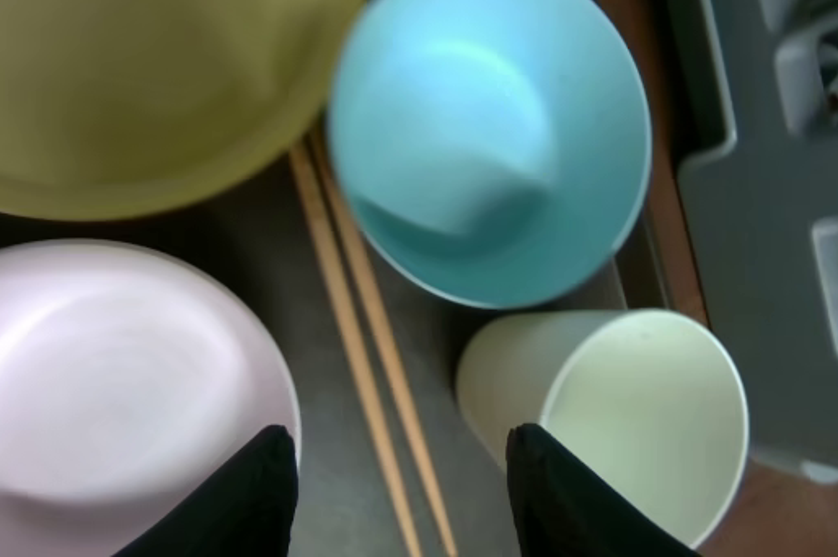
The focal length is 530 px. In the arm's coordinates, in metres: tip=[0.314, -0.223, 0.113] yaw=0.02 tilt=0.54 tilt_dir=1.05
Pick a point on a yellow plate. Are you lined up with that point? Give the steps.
Yellow plate: at (90, 93)
Spot straight below the gripper: (304, 350)
Error right in the picture ≈ -0.076 m
Error up in the picture ≈ 0.093 m
Picture right, in the arm's axes = (cos(yaw), sin(yaw)) = (cos(0.02), sin(0.02)) = (1.000, 0.020)
Picture up, in the arm's axes = (-sin(yaw), cos(yaw)) = (-0.020, 1.000)
Move = error right * picture right + error up * picture up = -0.076 * (1.000, 0.020) + 0.093 * (-0.020, 1.000) = (-0.078, 0.091) m
Target = tip + move = (0.314, -0.223) + (-0.078, 0.091) = (0.236, -0.132) m
Distance to move = sqrt((-0.078)^2 + 0.091^2) = 0.120 m
Lined up (within 0.02 m)? 0.120 >= 0.02, so no
